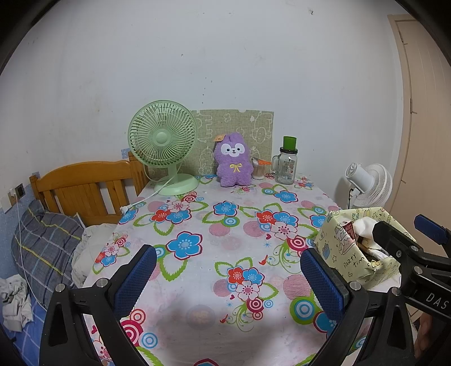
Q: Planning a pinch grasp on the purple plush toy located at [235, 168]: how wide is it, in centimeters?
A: Somewhere near 12.1 cm.
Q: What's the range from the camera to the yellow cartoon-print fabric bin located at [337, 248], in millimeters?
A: The yellow cartoon-print fabric bin located at [337, 248] sits about 262 mm away.
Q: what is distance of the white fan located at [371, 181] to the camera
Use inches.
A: Close to 25.7 in.
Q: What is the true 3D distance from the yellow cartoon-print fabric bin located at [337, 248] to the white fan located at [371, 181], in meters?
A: 0.685 m
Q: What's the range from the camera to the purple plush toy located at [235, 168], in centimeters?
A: It's about 62.8 cm away.
